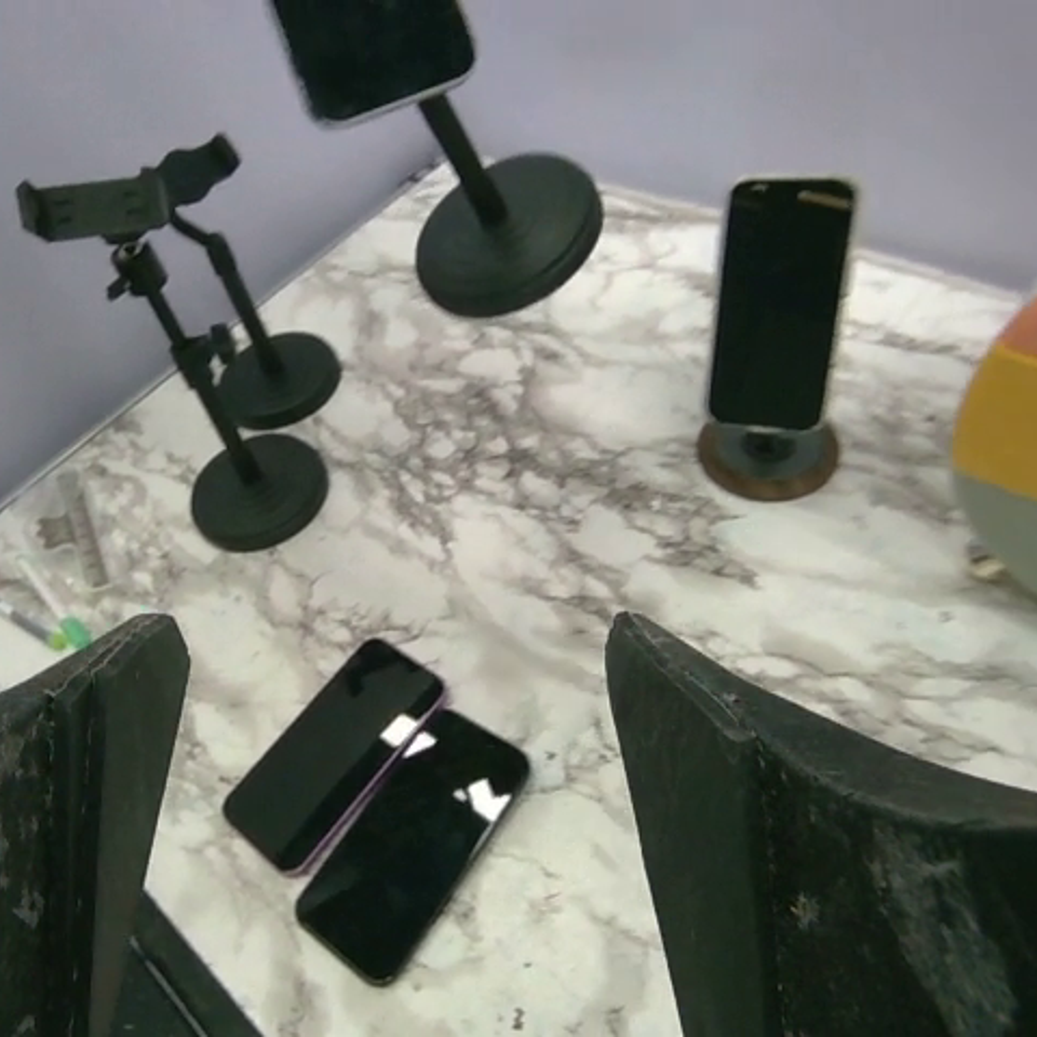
With the dark phone at (785, 264) as the goal, is the required motion of the phone stand at (510, 236) to the left or to the right in the image?
Answer: Right.
Does the width of the dark phone at (785, 264) exceed 3 cm?
Answer: Yes.
